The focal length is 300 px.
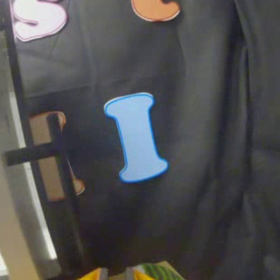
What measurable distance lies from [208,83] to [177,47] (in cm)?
15.6

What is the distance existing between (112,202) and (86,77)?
1.439 ft

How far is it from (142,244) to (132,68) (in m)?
0.634

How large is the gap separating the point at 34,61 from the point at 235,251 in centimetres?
99.2

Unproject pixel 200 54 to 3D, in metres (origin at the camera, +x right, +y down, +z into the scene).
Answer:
(0.186, -0.299, 0.853)

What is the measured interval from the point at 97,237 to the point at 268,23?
2.988 feet

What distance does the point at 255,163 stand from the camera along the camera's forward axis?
2.894 ft

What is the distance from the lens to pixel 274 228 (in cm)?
84.7

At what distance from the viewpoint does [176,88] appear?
0.872 metres

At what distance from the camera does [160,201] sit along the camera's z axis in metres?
0.897

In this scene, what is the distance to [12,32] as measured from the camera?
418 millimetres

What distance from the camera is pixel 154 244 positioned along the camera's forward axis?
91.0cm

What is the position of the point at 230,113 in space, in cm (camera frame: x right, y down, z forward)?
(27.7, -9.3, 87.6)

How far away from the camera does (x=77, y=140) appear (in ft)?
2.820

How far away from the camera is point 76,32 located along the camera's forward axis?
83.9 cm

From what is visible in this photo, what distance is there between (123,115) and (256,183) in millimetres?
483

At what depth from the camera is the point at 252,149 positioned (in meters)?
0.889

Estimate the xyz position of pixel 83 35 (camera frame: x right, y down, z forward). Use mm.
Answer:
(-167, -365, 840)
